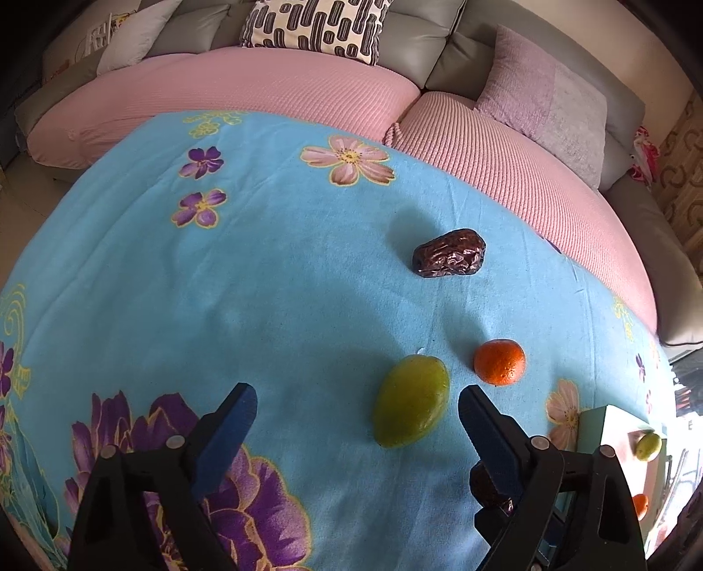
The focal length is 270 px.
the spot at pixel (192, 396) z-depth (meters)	0.117
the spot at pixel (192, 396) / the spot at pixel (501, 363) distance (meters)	0.175
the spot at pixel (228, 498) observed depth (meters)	0.098
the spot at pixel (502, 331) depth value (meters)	0.185
